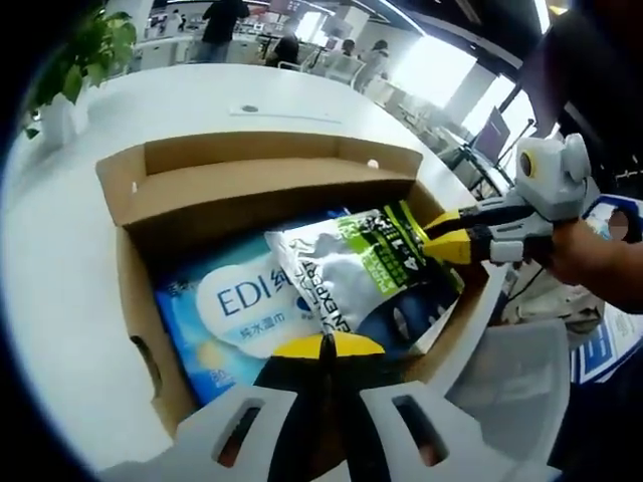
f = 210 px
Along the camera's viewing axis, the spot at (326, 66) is 234 centimeters out.
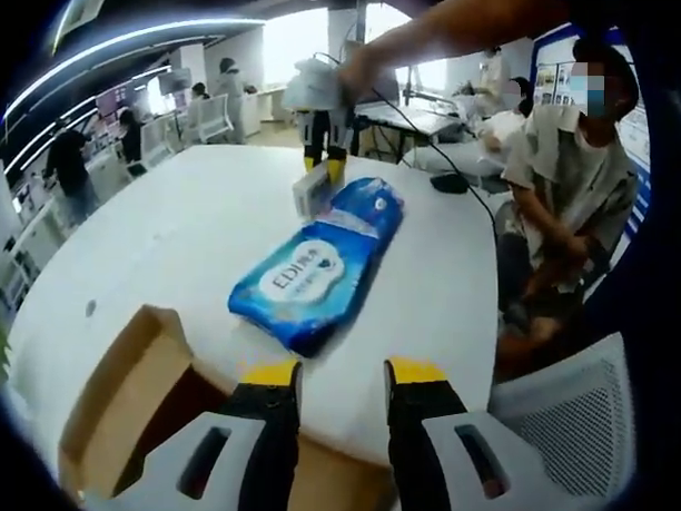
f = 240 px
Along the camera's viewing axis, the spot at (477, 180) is 126 centimeters out.
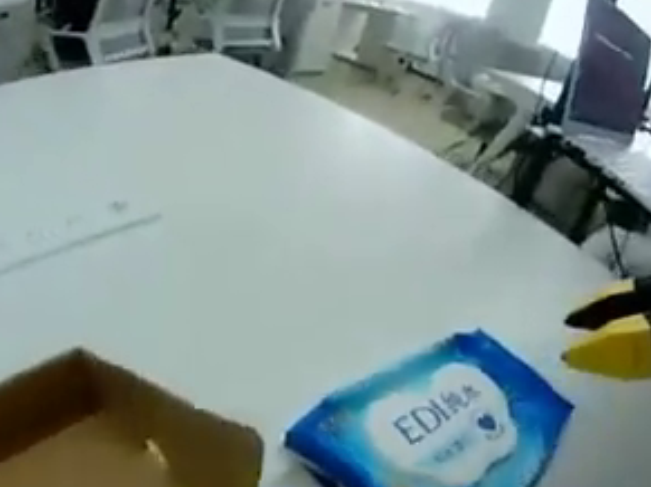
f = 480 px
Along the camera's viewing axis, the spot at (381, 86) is 428 centimeters out.
